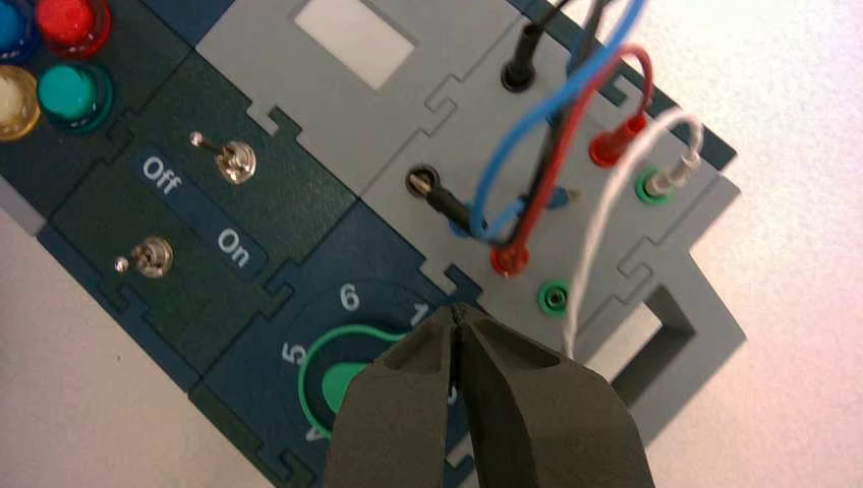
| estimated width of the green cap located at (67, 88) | 0.023 meters |
